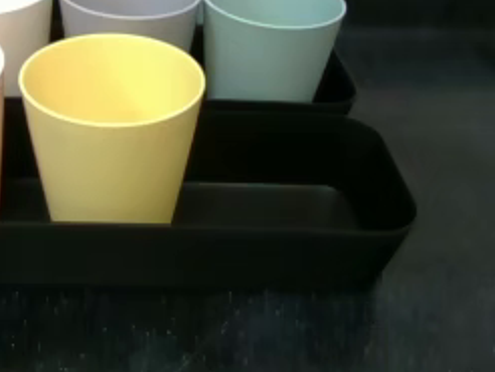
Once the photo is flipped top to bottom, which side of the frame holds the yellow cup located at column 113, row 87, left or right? left
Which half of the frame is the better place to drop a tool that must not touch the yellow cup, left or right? right
